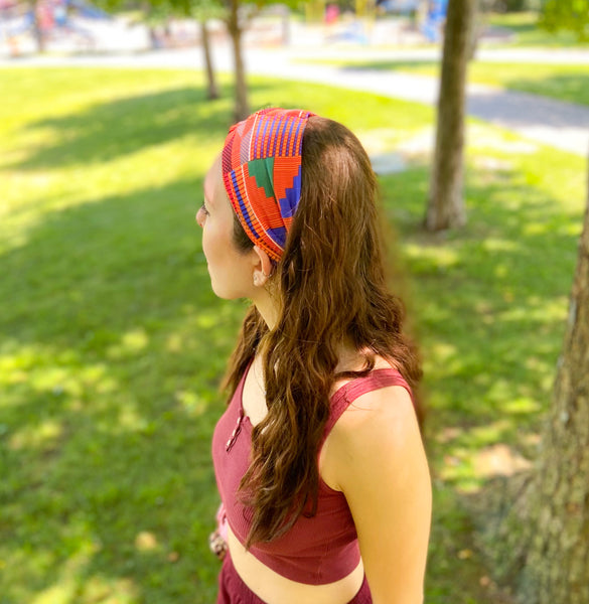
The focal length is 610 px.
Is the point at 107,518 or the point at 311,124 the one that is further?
the point at 107,518

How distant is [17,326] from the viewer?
588 centimetres

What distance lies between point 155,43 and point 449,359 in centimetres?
3109

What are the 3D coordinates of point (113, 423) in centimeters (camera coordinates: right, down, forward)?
(-128, 86, 434)

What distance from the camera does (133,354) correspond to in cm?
518

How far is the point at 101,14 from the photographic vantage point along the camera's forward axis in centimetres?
4503

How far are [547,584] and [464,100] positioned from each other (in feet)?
16.4

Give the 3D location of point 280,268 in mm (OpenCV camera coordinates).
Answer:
(-31, -73, 1328)

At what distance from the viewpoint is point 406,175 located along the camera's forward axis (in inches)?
357

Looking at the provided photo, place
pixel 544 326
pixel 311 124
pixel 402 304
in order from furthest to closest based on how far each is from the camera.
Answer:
pixel 544 326 → pixel 402 304 → pixel 311 124

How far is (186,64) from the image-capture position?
24.2 meters

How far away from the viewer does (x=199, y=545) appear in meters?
3.36

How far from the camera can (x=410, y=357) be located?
1.52m

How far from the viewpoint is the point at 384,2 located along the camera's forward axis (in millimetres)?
38344

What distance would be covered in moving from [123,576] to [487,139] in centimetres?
929

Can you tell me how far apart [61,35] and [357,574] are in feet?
145

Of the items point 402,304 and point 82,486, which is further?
point 82,486

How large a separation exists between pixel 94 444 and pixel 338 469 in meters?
3.22

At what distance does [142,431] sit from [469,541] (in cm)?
226

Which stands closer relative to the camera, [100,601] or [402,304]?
[402,304]

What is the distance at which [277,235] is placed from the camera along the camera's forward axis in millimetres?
1326

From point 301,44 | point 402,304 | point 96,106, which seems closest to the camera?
point 402,304

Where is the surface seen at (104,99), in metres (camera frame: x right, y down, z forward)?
(-5.83, -6.21, 18.77)
